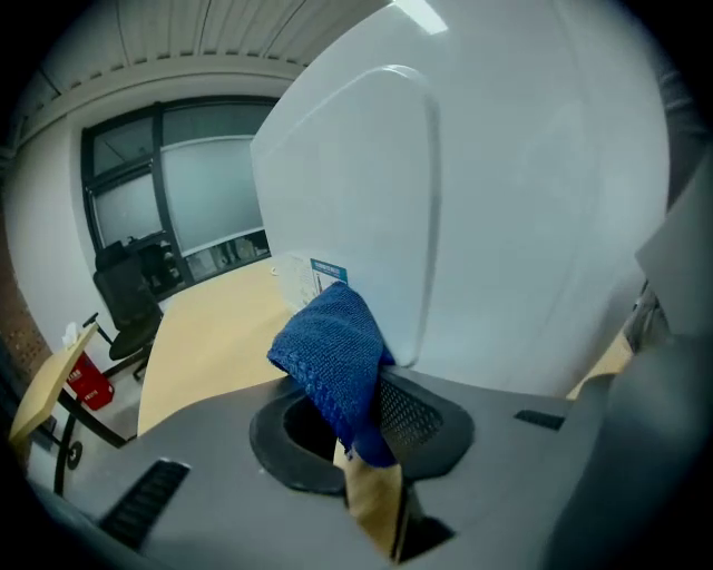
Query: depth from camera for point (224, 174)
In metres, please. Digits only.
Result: 1.49
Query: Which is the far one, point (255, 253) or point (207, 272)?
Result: point (255, 253)
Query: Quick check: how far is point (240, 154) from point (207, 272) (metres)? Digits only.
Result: 1.55
